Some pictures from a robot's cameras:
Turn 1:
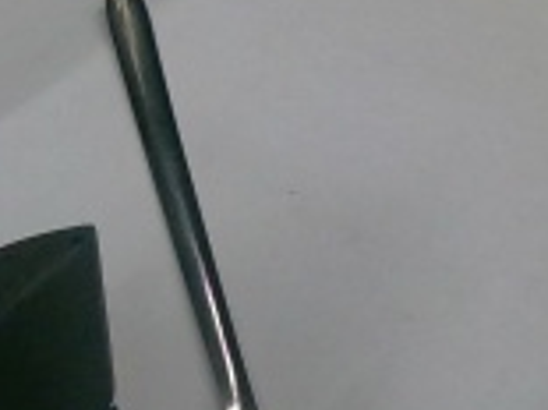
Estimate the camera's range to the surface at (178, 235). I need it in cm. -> 16.4cm.
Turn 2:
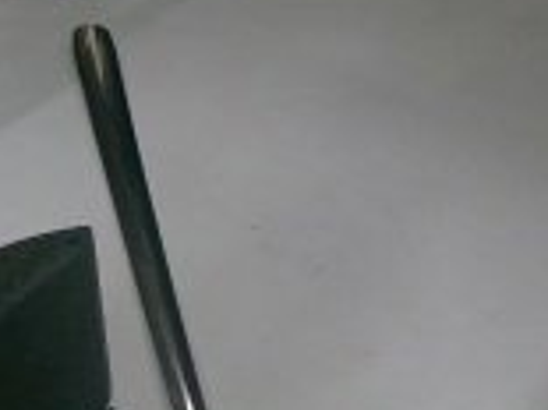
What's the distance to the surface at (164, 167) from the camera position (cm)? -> 18.7cm.
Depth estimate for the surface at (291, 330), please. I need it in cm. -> 15.8cm.
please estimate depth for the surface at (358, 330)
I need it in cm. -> 15.8cm.
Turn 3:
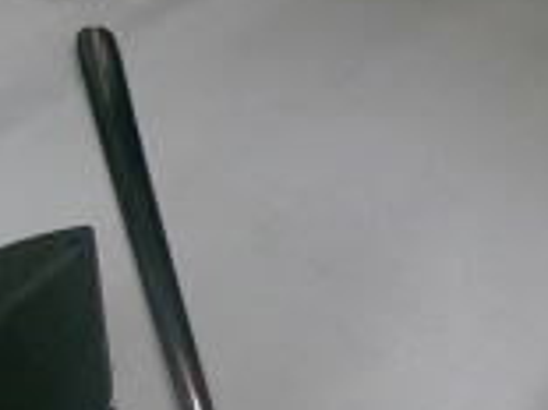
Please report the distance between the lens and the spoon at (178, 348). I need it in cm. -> 15.5cm.
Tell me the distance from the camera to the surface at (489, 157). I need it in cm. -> 19.2cm.
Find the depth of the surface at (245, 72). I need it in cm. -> 21.1cm.
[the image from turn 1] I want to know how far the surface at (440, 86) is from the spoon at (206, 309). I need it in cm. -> 8.5cm.
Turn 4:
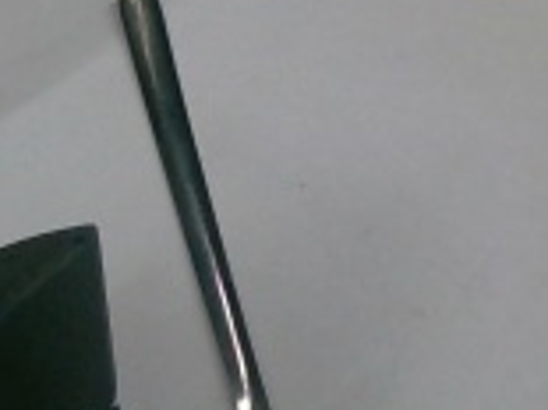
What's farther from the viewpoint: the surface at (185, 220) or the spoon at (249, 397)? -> The surface at (185, 220).
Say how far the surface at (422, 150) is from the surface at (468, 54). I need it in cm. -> 3.8cm.
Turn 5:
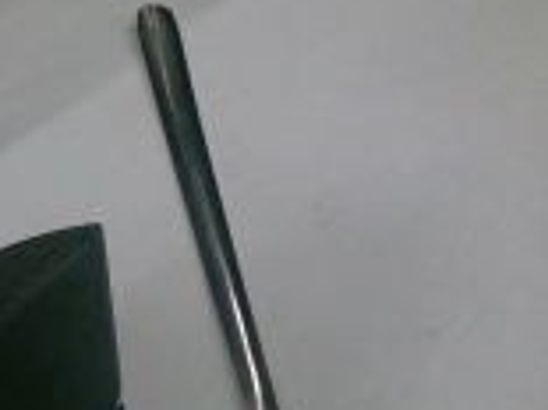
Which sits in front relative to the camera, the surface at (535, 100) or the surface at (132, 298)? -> The surface at (132, 298).
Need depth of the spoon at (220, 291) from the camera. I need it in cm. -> 15.9cm.
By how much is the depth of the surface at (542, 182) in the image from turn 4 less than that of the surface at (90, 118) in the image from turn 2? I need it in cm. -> 2.6cm.
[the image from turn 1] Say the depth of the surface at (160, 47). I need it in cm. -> 20.2cm.
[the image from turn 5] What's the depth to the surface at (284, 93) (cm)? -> 19.8cm.
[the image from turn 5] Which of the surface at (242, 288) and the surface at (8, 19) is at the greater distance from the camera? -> The surface at (8, 19).
